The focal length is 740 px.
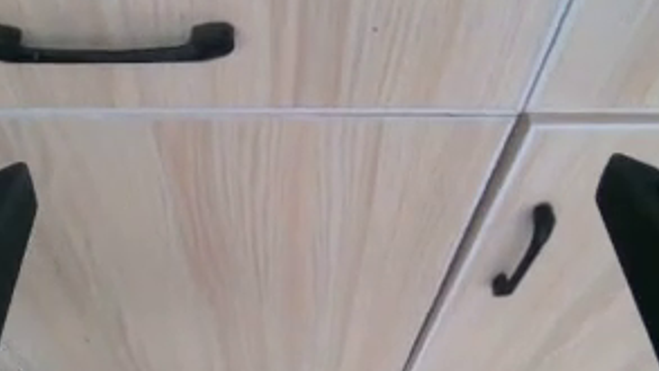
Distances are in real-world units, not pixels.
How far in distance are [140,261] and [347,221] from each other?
0.539ft

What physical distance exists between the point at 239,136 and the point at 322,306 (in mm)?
247

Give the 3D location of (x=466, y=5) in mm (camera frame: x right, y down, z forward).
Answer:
(58, -77, 323)

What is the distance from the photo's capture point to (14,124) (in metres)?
0.385

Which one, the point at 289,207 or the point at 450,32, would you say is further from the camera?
the point at 289,207

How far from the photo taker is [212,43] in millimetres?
322

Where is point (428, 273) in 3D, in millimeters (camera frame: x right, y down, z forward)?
(72, 65, 549)

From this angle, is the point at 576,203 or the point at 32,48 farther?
the point at 576,203

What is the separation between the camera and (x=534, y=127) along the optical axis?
15.59 inches

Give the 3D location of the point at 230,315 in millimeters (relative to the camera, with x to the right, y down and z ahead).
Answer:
(-86, 112, 623)

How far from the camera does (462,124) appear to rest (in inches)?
15.55

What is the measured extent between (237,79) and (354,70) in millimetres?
56

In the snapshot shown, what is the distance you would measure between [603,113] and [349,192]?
0.147 metres

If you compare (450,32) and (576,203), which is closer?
(450,32)

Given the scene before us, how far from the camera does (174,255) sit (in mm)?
522

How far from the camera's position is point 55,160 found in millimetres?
416

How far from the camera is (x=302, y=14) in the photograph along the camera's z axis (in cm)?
32.3

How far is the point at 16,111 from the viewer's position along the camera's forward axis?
0.373 m

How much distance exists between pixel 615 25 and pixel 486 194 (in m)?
0.143

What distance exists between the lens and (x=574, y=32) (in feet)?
1.119

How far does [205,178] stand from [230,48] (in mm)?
124
